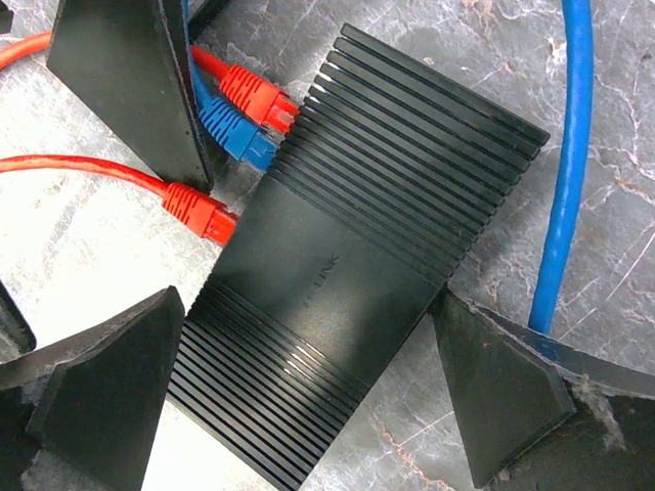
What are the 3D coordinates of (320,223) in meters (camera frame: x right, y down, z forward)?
(-0.002, -0.007, 0.134)

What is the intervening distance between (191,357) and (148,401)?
1.33 inches

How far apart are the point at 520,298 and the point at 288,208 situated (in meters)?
0.082

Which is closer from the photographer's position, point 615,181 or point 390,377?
point 615,181

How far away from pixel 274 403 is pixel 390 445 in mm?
50

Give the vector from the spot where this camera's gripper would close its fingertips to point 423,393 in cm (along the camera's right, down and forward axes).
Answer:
(4.1, 3.6, 1.0)

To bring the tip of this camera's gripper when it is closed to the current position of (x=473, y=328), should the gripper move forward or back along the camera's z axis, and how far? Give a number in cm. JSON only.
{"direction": "back", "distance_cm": 3.3}

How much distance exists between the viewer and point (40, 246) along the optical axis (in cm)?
20.8

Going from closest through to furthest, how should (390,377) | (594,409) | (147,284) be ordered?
(594,409)
(390,377)
(147,284)

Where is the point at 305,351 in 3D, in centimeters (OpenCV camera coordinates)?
(-0.7, 3.4, 14.2)

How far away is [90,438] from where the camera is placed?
85 millimetres

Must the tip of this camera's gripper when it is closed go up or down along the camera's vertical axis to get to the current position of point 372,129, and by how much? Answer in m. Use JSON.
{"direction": "up", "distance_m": 0.050}

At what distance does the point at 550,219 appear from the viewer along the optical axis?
13.1 centimetres

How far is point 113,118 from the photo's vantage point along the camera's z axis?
16.0 centimetres

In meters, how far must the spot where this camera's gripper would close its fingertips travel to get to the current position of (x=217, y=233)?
0.038

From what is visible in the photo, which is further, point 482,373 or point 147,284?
point 147,284

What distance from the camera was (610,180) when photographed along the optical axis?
0.137 m

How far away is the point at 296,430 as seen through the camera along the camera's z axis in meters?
0.146

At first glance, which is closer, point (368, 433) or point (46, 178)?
point (368, 433)

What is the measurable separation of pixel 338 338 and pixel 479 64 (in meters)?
0.099

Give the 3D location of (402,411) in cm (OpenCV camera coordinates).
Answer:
(2.7, 6.1, 16.2)

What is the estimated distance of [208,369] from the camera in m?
0.150

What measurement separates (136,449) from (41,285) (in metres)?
0.141

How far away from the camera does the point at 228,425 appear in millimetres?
152

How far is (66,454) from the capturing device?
0.251ft

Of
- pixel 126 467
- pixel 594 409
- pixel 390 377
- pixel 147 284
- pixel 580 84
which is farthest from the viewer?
pixel 147 284

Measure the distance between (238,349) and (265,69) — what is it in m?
0.104
